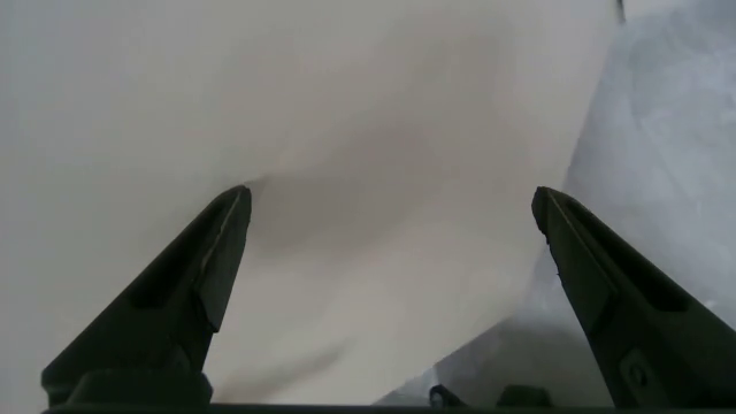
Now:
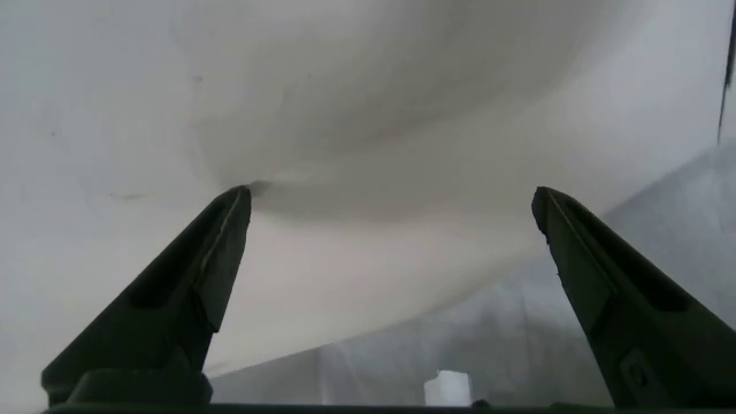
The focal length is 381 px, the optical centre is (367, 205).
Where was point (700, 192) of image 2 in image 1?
[620, 82]
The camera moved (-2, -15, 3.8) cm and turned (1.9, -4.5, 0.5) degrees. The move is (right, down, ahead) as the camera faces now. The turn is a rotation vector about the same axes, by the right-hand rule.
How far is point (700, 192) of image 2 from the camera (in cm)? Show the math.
Same point in image 1: (620, 82)
Lens distortion: small
Without the rotation = (620, 82) rotated by (-1.9, 4.5, -0.5) degrees = (661, 87)
Disparity in y = 87 - 192 = -105 px
Pixels from centre = 87 - 205 = -118 px
Depth = (focal length * move down - pixels from centre * move ahead) / disparity = (381 * (-15) - (-118) * 3.8) / (-105) = (-5715 - (-448.4)) / (-105) = -5266.6 / (-105) = 50.2 cm
